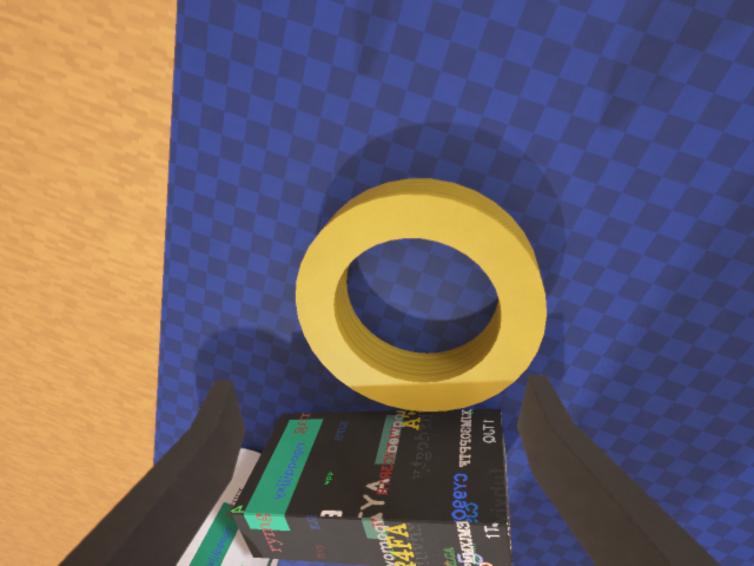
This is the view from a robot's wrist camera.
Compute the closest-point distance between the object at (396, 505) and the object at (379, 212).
20 millimeters
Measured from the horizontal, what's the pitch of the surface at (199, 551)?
90 degrees
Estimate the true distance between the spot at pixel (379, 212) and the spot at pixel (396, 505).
133 millimeters
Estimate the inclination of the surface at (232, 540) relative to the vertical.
0 degrees
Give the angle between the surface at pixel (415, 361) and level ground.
90 degrees
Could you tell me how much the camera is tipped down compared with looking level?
60 degrees
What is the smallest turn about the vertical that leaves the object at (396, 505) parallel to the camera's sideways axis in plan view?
12 degrees
